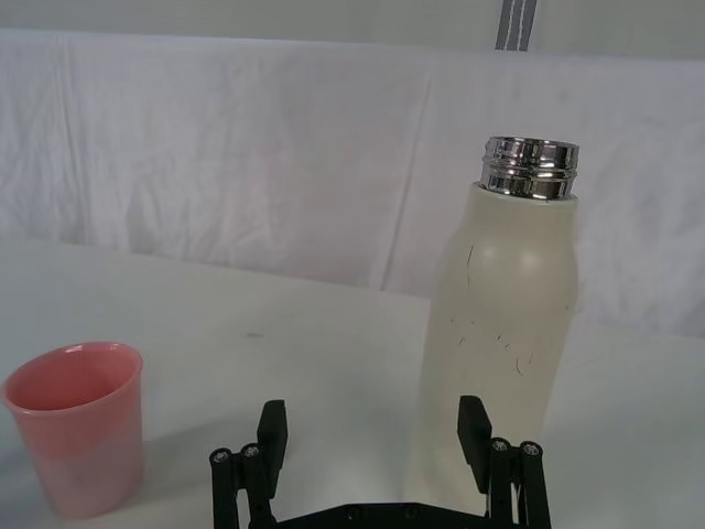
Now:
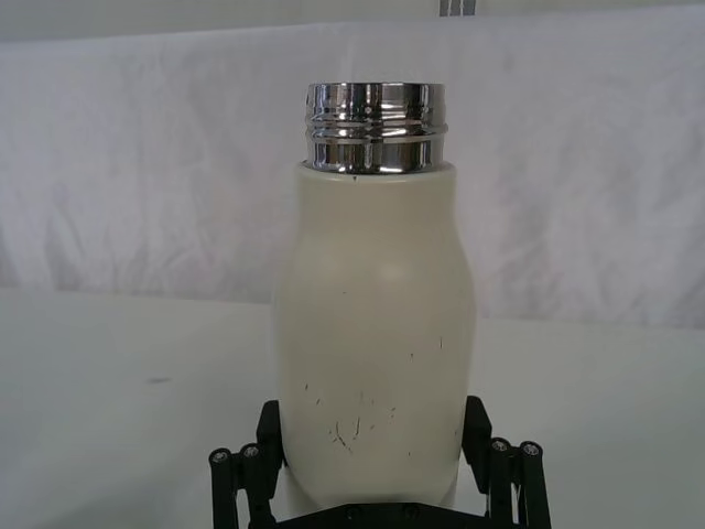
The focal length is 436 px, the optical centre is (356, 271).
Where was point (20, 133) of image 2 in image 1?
[121, 113]
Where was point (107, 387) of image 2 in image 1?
[212, 337]
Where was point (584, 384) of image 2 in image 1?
[605, 369]
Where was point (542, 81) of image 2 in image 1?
[590, 114]
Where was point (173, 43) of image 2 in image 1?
[271, 49]
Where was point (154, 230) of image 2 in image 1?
[230, 209]
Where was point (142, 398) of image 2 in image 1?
[244, 348]
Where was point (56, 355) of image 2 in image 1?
[160, 308]
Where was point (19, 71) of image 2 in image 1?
[129, 59]
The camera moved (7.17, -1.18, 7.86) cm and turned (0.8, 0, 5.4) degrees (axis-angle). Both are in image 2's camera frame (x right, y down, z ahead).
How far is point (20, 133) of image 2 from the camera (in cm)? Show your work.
In image 1: (121, 113)
Lens distortion: small
Corrected for the turn = (121, 113) rotated by (-0.8, 0, -5.4) degrees = (109, 143)
Disparity in x = 109 − 20 = 89 px
Pixels from centre = 109 − 356 = -247 px
Depth = (focal length × move right − pixels from centre × move ahead) ÷ disparity = (436 × 7.17 − (-247) × 7.86) ÷ 89 = (3126.12 − (-1941.42)) ÷ 89 = 5067.54 ÷ 89 = 56.9 cm
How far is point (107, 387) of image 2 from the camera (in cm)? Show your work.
In image 1: (212, 337)
Lens distortion: small
Corrected for the turn = (212, 337) rotated by (-0.8, 0, -5.4) degrees = (219, 357)
Disparity in x = 219 − 107 = 112 px
Pixels from centre = 219 − 356 = -137 px
Depth = (focal length × move right − pixels from centre × move ahead) ÷ disparity = (436 × 7.17 − (-137) × 7.86) ÷ 112 = (3126.12 − (-1076.82)) ÷ 112 = 4202.94 ÷ 112 = 37.5 cm
